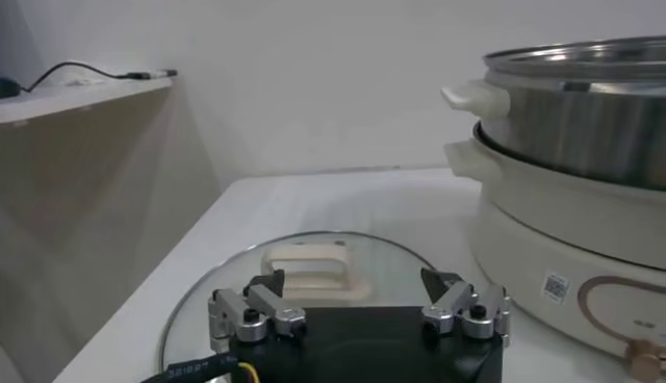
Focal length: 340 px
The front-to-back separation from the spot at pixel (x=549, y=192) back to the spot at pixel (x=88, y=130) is 451 mm.
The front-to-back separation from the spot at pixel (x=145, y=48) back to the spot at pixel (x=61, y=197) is 145 mm.
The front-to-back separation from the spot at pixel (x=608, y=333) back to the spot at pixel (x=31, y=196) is 532 mm.
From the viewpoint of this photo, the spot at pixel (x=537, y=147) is 255 mm away.
